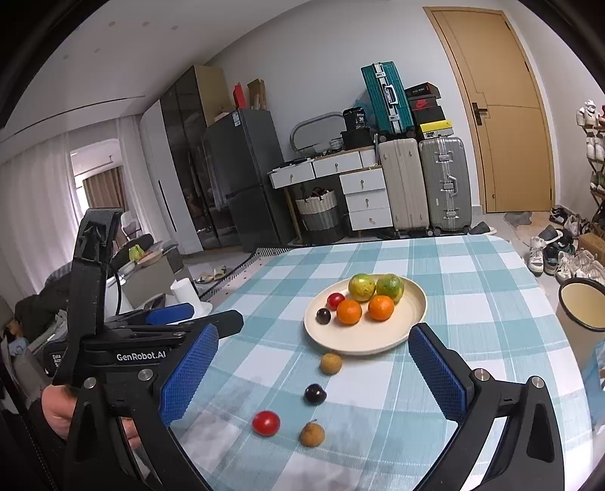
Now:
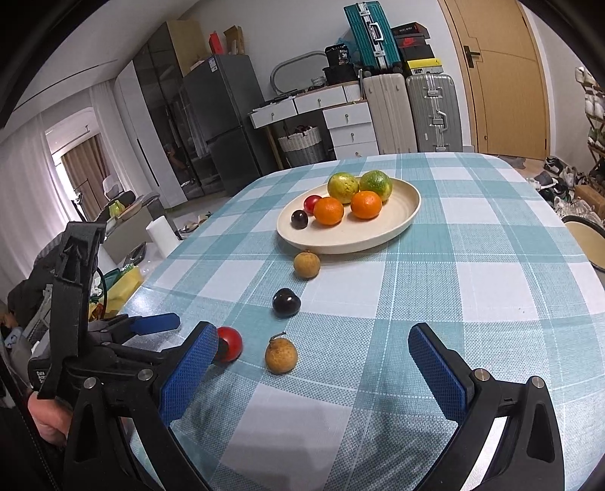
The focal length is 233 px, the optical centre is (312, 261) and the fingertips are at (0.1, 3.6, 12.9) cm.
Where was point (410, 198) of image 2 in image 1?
[419, 300]
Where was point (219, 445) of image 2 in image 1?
out of view
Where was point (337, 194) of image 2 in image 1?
[356, 294]
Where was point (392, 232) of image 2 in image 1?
[401, 339]
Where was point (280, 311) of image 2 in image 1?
[310, 400]
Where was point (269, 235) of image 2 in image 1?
[296, 325]
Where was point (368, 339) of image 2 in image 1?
[376, 424]
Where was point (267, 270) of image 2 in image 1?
[296, 362]
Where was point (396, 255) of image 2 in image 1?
[402, 357]
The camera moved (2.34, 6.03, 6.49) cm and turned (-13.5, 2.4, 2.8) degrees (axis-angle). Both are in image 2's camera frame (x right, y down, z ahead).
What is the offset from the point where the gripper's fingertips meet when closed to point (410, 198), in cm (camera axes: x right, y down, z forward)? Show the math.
Match in image 1: (419, 300)
Lens distortion: too large to triangulate
Estimated depth: about 30.2 cm
Right of the camera: about 13.9 cm
Down from the camera: about -9.0 cm
Offset = (right, down, depth) - fingertips = (13.9, -9.0, 30.2) - (0.1, 3.6, 12.9) = (13.8, -12.6, 17.3) cm
Would closing now pinch that exact spot? no
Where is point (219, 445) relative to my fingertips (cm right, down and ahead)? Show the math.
Match in image 1: out of view, so can't triangulate
Estimated depth: about 12.5 cm
Right of the camera: about -7.1 cm
Down from the camera: about 14.1 cm
Offset = (right, down, depth) - fingertips = (-7.1, 14.1, 12.5) - (0.1, 3.6, 12.9) = (-7.2, 10.5, -0.4) cm
Would closing now pinch that exact spot? no
